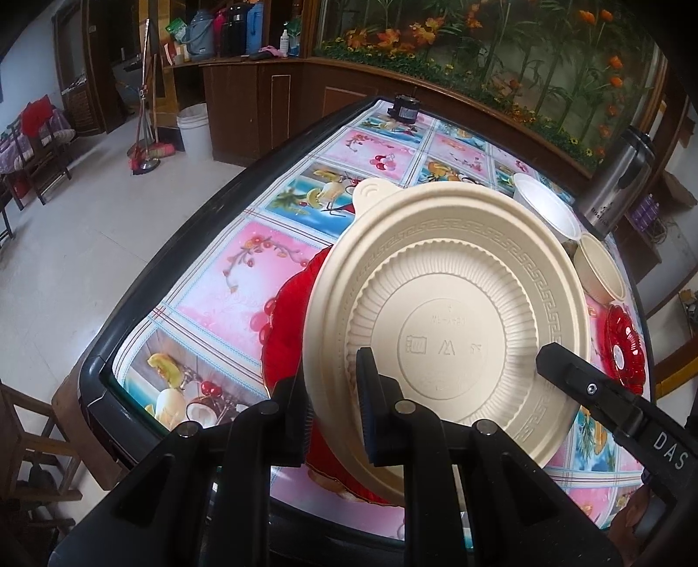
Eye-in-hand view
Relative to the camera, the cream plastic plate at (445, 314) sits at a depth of fourteen centimetres.
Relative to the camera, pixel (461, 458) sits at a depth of six centimetres.
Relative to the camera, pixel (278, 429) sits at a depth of seven centimetres.
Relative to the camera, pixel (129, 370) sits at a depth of seventeen centimetres.
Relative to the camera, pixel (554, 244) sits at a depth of ten centimetres.
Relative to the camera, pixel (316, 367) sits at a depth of nine centimetres.
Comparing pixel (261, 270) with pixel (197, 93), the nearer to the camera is pixel (261, 270).
